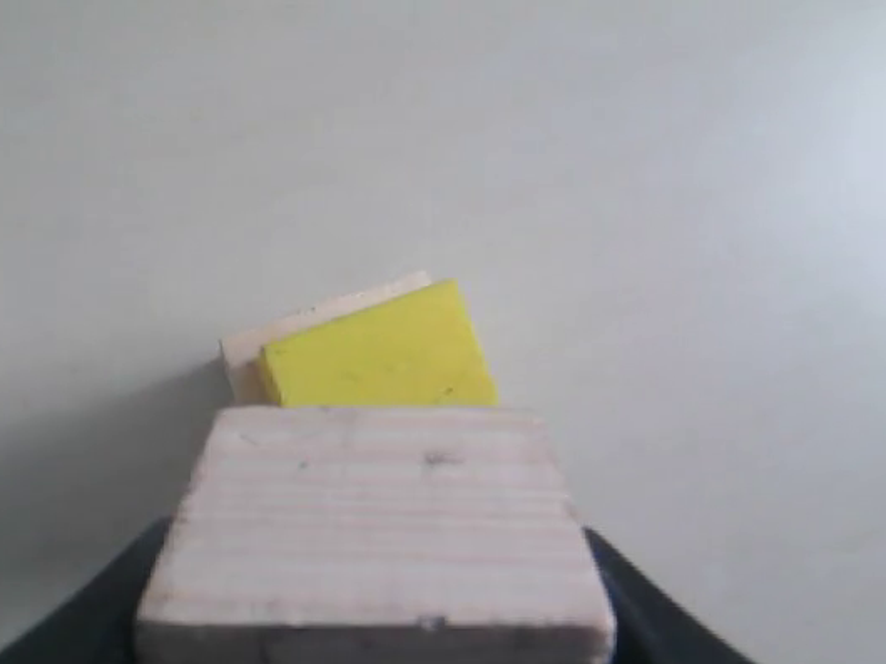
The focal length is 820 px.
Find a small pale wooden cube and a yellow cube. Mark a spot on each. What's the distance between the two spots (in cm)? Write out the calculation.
Small pale wooden cube: at (375, 619), depth ≈ 8.0 cm
Yellow cube: at (405, 350), depth ≈ 24.0 cm
Gap across the image ≈ 3.0 cm
Depth gap = 24.0 - 8.0 = 16.0 cm
Straight-line distance = √(gap across the image² + depth gap²) = √(3.0² + 16.0²) = 16.3 cm
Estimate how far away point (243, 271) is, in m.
0.370
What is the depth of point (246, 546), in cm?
9.1
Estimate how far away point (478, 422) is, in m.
0.119
